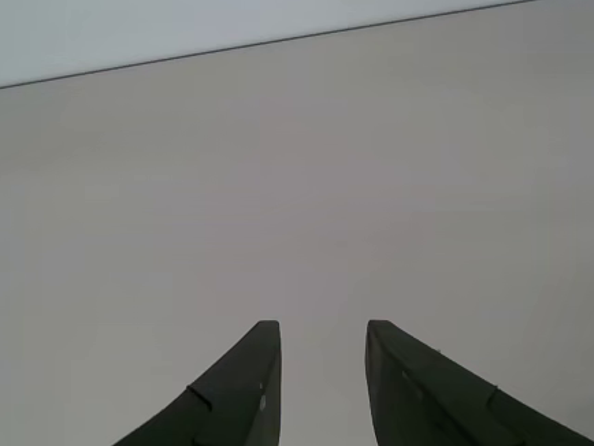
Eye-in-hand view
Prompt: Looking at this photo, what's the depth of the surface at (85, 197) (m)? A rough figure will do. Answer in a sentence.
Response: The surface at (85, 197) is at a depth of 0.43 m.

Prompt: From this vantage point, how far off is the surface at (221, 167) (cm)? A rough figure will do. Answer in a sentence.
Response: The camera sees the surface at (221, 167) at a depth of 43 cm.

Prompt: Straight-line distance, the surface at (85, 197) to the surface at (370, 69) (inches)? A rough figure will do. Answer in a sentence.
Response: The distance of the surface at (85, 197) from the surface at (370, 69) is about 10 in.

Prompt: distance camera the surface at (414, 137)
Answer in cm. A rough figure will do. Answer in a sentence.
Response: The range from the camera to the surface at (414, 137) is 42 cm.

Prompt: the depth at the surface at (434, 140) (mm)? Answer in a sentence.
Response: The distance between the lens and the surface at (434, 140) is 414 mm.

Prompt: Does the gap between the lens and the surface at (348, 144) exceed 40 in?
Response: No.

